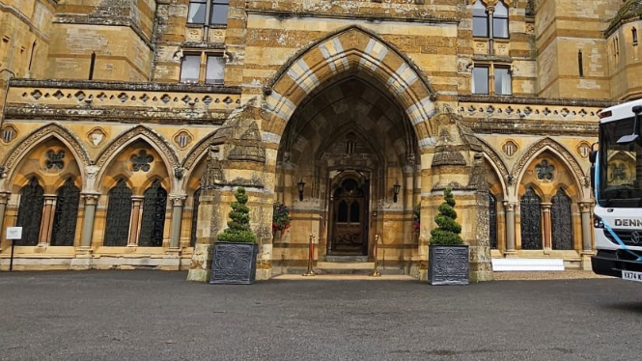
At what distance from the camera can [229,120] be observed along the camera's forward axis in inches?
597

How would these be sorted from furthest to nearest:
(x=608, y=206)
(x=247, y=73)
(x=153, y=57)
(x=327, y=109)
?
(x=153, y=57)
(x=327, y=109)
(x=247, y=73)
(x=608, y=206)

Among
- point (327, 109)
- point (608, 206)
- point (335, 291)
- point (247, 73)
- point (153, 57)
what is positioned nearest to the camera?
point (608, 206)

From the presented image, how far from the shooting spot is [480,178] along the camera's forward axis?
46.8 feet

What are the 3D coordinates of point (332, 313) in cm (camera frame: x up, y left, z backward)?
(-184, -26, -914)

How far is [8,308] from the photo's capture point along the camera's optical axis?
32.0 feet

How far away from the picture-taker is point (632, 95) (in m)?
19.0

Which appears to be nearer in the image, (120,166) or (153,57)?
(120,166)

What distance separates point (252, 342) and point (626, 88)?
1746 cm

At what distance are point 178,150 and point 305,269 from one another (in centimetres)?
523

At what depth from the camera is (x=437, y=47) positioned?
15.1m

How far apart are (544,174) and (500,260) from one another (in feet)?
10.5

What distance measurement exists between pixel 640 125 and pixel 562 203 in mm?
10164

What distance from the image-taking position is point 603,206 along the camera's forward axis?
8.96 m

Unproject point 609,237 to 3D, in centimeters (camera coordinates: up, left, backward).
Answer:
(-87, -438, -880)

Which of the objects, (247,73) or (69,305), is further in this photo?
(247,73)

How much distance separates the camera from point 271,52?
1550 cm

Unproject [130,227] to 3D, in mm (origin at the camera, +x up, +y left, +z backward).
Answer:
(-1189, 5206, -19106)

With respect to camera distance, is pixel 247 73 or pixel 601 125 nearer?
pixel 601 125

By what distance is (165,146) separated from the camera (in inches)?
747

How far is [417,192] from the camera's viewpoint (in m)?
16.6

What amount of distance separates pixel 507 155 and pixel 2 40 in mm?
15257

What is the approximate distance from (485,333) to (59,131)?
15582mm
